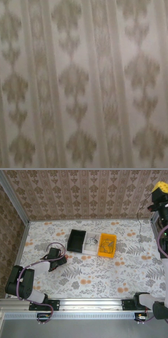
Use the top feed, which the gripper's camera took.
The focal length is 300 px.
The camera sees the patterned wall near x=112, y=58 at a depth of 57.5 cm.
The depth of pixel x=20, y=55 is 65.6 cm.
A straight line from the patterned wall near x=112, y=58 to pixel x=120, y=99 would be 8.1 cm long.
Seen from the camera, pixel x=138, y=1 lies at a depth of 55.4 cm.
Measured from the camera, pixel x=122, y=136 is 56.9 cm away.
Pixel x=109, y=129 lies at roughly 57.9 cm from the camera.
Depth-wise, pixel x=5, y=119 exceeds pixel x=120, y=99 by 10.2 cm.
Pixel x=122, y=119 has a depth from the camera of 56.8 cm.
